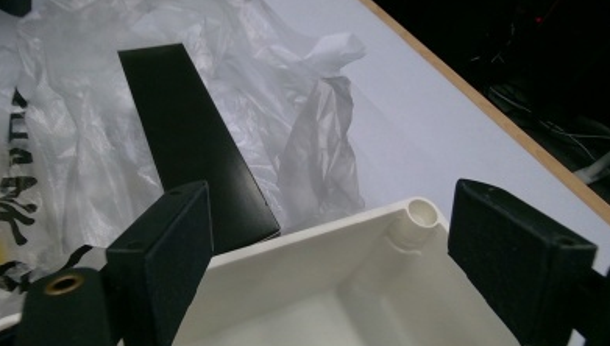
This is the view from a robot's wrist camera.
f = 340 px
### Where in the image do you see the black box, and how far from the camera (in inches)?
column 189, row 153, 7.9 inches

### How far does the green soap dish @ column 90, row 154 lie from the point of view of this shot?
The camera can't see the green soap dish from here.

